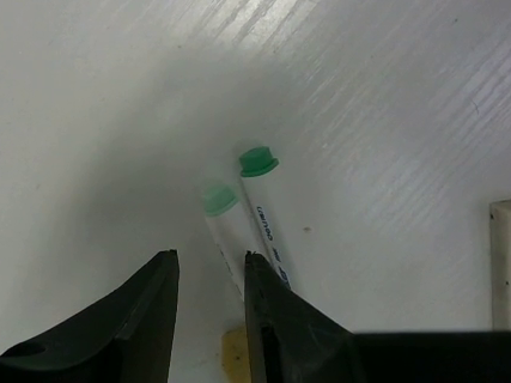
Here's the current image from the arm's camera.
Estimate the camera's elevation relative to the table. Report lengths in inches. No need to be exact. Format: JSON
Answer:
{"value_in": 6}
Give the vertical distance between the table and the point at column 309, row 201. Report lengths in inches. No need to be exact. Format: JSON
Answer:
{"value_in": 0}
